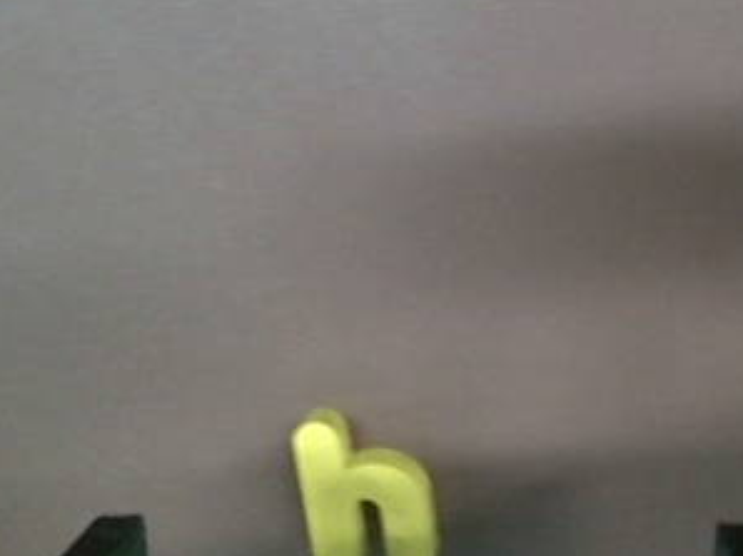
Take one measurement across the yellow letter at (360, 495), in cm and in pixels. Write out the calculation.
True size ≈ 2.4 cm
Endpoints: (304, 505), (430, 484)
Size in the image = √((430 − 304)² + (505 − 484)²) = 128 px
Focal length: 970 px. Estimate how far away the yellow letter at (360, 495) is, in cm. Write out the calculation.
Depth = focal length × true size ÷ size in the image = 970 × 2.4 ÷ 128 = 18.2 cm
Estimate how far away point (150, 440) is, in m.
0.192
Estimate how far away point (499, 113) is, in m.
0.176
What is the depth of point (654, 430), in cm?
18.4
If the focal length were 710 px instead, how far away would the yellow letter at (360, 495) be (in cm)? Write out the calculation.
Depth = focal length × true size ÷ size in the image = 710 × 2.4 ÷ 128 = 13.3 cm
